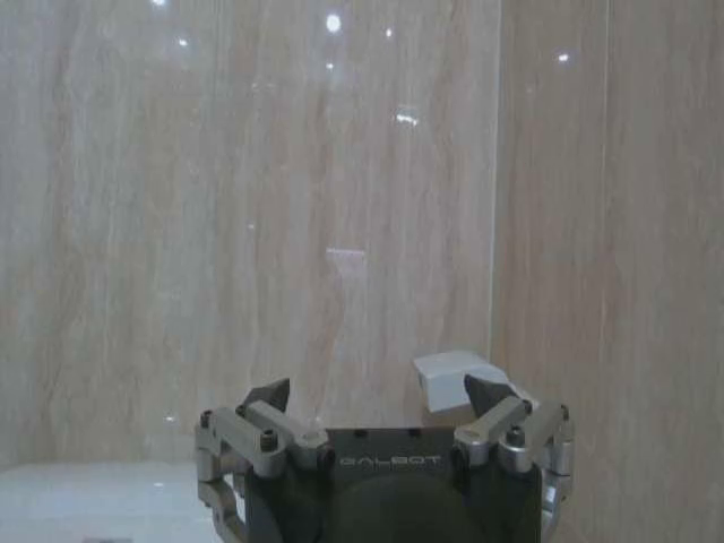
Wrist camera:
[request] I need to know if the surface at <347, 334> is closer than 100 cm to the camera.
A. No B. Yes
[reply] B
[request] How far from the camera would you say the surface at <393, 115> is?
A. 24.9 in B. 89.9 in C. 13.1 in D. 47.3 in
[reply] A
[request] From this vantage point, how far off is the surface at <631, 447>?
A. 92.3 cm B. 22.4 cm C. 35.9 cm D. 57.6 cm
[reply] C
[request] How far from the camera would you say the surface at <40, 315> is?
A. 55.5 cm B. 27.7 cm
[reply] A
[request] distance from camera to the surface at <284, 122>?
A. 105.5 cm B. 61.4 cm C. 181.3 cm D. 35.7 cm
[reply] B
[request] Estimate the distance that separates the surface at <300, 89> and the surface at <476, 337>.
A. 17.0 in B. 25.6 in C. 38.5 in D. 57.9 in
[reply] A
